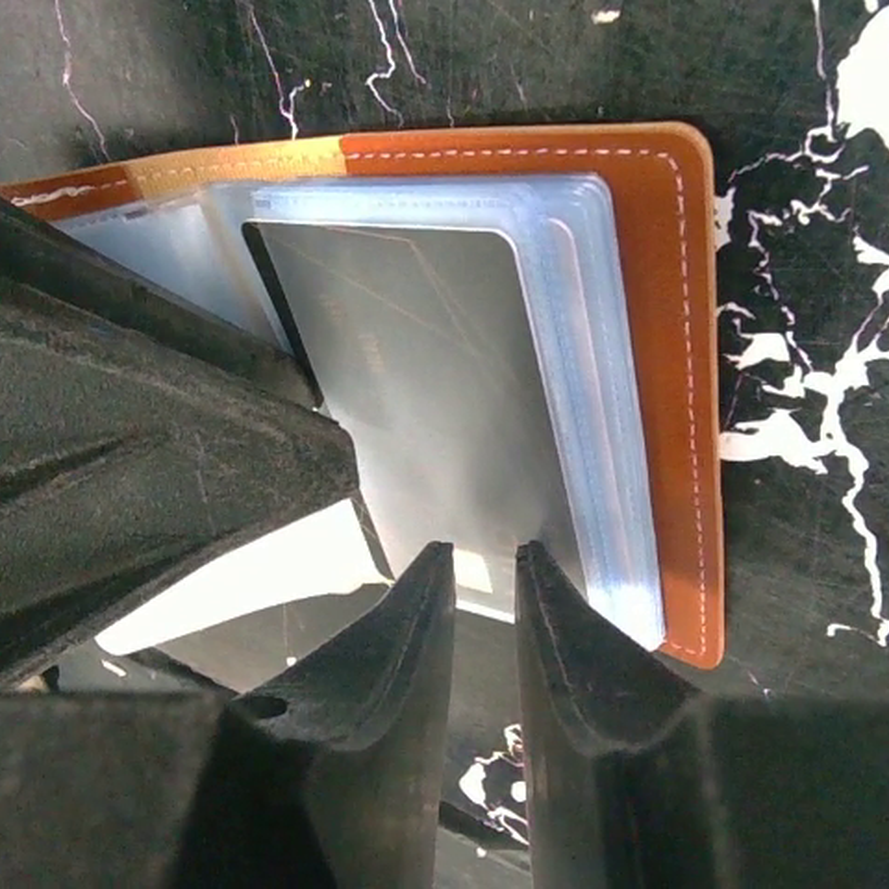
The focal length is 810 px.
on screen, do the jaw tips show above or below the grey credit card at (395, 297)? below
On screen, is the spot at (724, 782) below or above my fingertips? below
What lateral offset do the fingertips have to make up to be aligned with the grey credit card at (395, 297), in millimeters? 13 millimeters to the left
